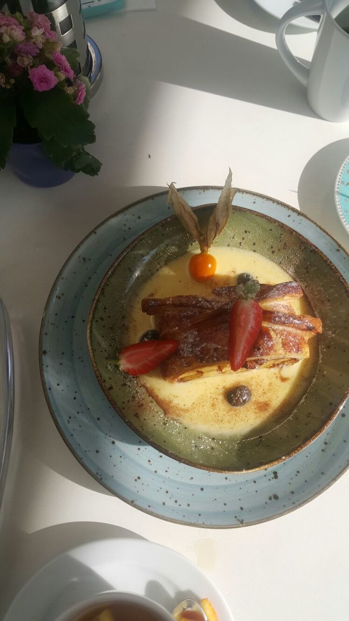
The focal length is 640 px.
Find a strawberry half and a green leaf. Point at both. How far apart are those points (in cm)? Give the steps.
Strawberry half: at (244, 324), depth ≈ 44.9 cm
Green leaf: at (58, 117), depth ≈ 43.2 cm
Difference across the image ≈ 19.0 cm
Depth difference = 44.9 − 43.2 = 1.7 cm
Total distance = √(difference across the image² + depth difference²) = √(19.0² + 1.7²) = 19.1 cm
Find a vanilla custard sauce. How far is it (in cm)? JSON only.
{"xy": [213, 391], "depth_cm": 47.2}
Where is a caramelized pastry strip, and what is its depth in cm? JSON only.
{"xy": [266, 291], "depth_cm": 47.0}
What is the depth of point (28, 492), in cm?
45.6
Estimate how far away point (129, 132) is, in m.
0.544
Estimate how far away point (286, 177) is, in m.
0.544
